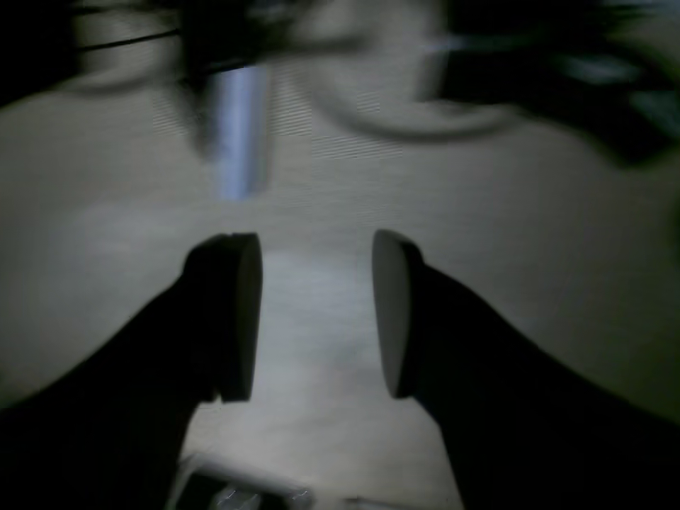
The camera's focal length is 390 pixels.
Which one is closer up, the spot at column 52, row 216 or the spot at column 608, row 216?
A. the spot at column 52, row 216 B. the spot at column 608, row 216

B

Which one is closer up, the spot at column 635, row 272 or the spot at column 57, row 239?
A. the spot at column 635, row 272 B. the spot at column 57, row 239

A

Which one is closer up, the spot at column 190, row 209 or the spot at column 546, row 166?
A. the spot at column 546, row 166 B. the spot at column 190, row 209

A

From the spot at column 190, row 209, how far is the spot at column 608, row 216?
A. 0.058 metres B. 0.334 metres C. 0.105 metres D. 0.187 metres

B

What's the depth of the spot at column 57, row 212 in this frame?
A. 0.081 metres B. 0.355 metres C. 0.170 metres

B

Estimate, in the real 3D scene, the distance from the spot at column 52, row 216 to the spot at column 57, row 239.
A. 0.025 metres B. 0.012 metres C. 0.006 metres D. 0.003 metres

A

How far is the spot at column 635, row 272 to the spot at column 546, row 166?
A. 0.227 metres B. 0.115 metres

B

